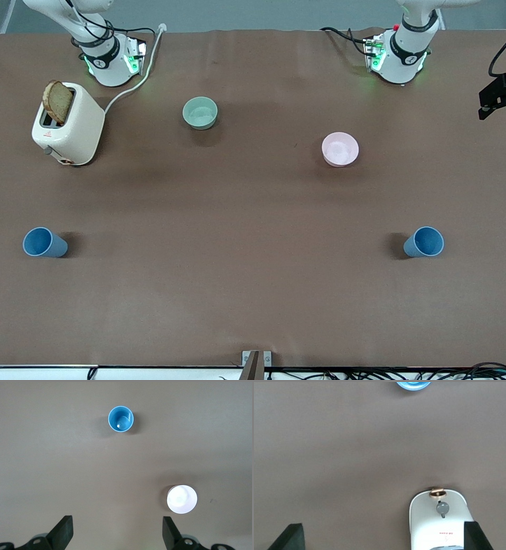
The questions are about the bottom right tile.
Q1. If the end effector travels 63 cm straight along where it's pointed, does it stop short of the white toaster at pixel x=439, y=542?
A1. Nope.

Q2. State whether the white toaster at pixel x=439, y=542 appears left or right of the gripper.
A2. right

